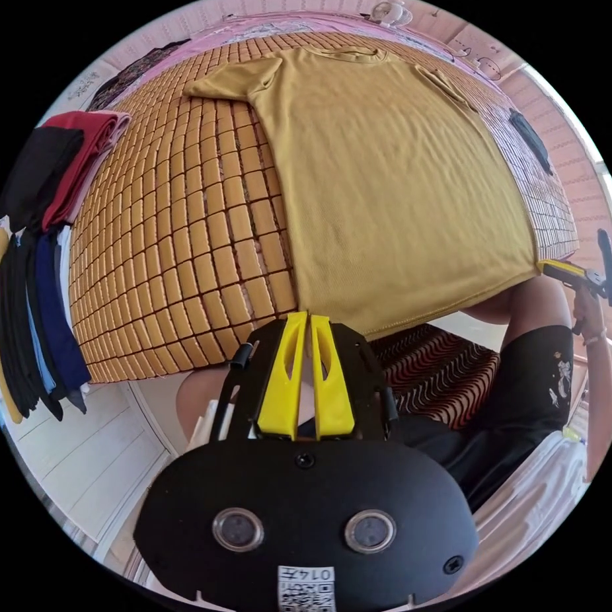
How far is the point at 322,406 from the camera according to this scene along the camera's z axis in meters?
0.066

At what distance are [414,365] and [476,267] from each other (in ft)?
0.753

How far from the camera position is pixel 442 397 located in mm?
238

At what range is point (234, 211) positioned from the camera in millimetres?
174

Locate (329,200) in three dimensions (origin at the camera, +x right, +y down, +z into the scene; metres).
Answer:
(0.023, -0.109, 0.175)

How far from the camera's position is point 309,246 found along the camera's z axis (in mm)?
177

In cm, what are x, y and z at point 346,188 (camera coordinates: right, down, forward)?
(4.2, -12.6, 17.4)

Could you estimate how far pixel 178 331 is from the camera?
0.603 feet

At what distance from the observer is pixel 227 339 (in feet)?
0.611

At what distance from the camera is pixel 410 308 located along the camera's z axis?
0.184 metres

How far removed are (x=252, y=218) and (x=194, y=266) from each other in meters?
0.079

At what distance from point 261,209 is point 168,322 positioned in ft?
0.536

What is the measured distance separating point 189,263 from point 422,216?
266 millimetres

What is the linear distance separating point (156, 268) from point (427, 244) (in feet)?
1.031

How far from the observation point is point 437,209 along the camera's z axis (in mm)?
175

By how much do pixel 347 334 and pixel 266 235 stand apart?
0.131 metres

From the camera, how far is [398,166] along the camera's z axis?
172 millimetres

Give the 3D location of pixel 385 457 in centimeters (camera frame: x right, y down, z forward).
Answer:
(2.4, 4.6, 4.2)
